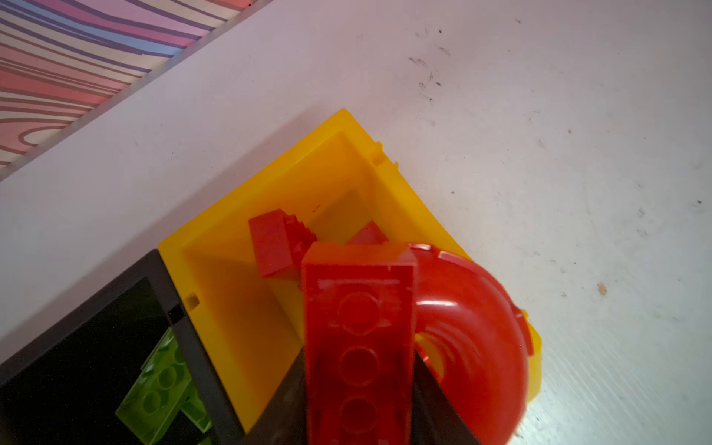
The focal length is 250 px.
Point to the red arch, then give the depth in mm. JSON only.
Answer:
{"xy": [473, 308], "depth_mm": 82}

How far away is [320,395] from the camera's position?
2.78 inches

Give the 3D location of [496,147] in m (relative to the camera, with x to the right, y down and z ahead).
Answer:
(0.115, -0.055, 0.208)

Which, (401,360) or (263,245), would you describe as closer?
(401,360)

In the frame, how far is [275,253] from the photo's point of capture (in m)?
0.134

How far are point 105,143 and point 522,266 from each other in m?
0.390

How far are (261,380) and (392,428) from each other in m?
0.073

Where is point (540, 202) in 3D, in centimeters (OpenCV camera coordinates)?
(14.2, -1.1, 19.5)

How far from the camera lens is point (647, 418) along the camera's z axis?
15.9 cm

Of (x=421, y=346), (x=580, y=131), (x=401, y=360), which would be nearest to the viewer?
(x=401, y=360)

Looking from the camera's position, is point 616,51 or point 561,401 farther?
point 616,51

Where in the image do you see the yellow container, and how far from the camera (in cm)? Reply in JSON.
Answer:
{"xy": [254, 188], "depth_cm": 13.2}

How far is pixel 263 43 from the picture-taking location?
0.257m

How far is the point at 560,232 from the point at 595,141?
3.17 inches

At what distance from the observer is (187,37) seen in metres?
0.281

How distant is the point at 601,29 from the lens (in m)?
0.225

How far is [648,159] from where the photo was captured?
0.195m

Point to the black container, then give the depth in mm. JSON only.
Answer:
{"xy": [196, 366], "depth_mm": 113}

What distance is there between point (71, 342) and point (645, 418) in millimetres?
337

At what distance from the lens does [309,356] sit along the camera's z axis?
70 mm
